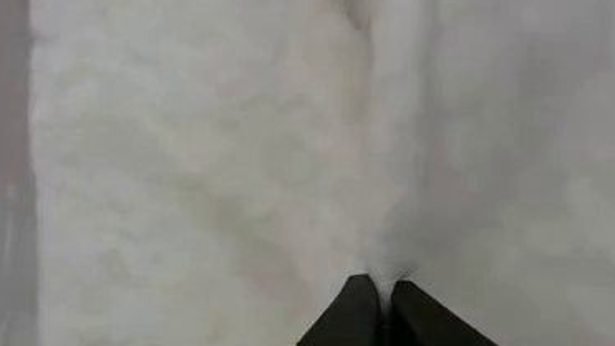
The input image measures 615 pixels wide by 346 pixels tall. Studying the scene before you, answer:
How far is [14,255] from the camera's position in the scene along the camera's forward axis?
0.263 m

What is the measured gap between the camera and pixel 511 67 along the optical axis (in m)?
0.172

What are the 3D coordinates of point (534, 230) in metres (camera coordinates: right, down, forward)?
(0.072, 0.018, 0.167)

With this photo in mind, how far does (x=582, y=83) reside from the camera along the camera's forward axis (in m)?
0.166

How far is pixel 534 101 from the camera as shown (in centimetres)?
17.0

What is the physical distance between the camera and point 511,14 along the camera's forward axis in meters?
0.173

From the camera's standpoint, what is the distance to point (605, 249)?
159mm

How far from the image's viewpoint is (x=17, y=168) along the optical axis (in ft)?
0.871

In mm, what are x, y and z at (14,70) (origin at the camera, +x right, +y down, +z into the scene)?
(-142, -49, 269)

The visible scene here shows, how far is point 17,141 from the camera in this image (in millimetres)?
266

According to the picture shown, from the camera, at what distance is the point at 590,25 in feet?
0.545
